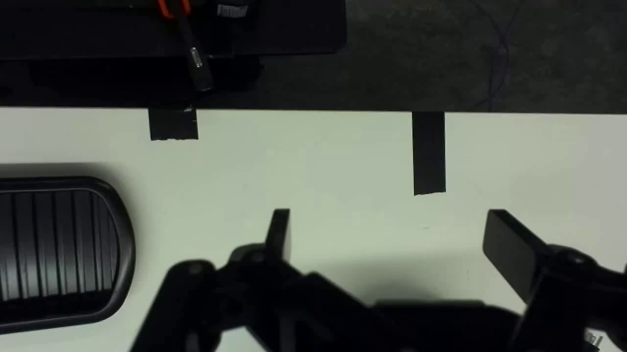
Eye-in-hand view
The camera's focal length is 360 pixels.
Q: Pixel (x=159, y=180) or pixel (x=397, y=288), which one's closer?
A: pixel (x=159, y=180)
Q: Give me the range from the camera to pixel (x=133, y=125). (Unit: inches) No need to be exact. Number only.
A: 15
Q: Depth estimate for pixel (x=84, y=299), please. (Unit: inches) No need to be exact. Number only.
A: 15
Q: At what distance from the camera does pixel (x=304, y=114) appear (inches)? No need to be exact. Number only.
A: 17
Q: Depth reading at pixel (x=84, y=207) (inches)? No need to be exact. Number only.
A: 15
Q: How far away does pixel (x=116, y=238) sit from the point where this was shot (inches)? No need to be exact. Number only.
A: 15
